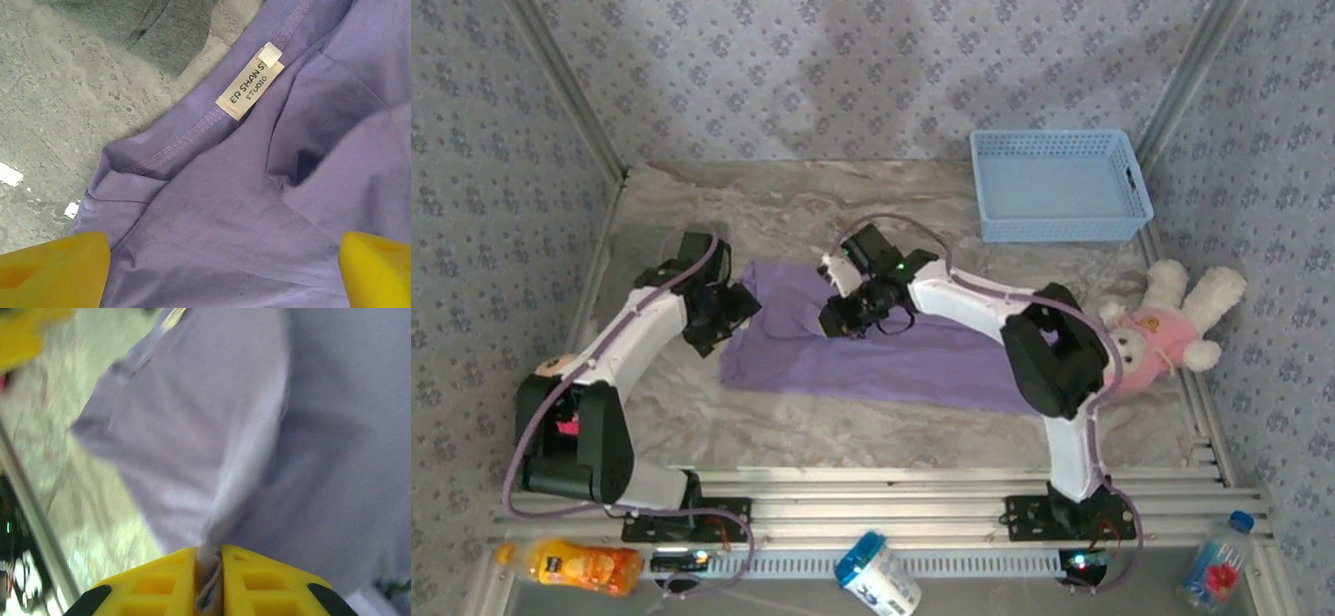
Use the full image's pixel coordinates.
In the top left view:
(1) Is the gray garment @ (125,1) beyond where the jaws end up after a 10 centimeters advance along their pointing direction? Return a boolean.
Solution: False
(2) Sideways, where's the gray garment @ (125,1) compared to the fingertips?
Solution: Left 4 centimeters.
